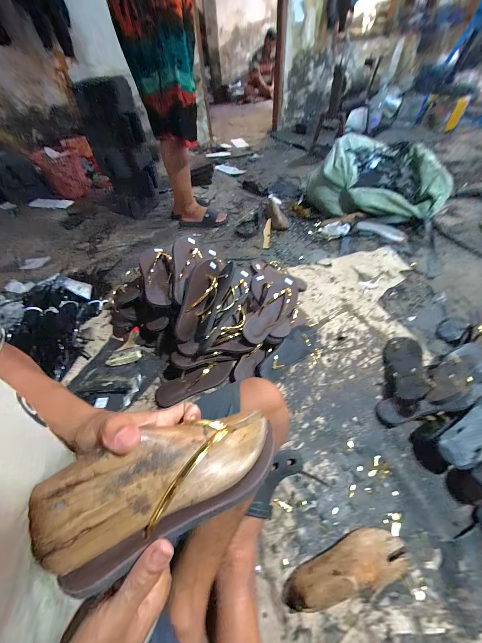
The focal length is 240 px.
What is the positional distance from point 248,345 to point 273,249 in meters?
0.611

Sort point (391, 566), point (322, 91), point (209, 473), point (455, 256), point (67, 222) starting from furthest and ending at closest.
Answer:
point (322, 91) > point (67, 222) > point (455, 256) > point (391, 566) > point (209, 473)

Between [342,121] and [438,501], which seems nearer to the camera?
[438,501]

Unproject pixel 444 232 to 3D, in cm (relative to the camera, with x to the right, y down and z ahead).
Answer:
(94.9, -41.4, 112.2)

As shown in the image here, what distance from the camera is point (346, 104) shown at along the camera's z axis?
68.32 inches

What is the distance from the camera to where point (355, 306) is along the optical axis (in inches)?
34.17

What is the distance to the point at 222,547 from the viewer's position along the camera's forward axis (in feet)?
1.256

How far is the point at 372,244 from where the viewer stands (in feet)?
3.614

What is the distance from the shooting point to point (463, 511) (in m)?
0.502

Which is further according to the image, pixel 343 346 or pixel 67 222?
pixel 67 222

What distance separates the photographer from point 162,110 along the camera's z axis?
40.78 inches

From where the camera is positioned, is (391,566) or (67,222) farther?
(67,222)

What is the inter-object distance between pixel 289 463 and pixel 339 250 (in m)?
0.941

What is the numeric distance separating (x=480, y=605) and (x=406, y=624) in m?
0.132

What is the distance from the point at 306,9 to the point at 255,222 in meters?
1.577

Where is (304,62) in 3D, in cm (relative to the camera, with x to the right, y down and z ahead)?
(48.7, -197.2, 183.1)

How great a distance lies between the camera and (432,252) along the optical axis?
106.5 cm

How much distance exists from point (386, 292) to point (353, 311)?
181 mm

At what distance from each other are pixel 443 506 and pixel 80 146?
8.960 ft

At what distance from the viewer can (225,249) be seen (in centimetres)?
115.0

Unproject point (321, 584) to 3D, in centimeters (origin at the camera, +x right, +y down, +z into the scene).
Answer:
(13.4, 43.7, 40.1)

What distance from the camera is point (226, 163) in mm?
2151

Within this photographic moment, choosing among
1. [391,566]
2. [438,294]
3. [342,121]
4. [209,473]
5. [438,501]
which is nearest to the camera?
[209,473]
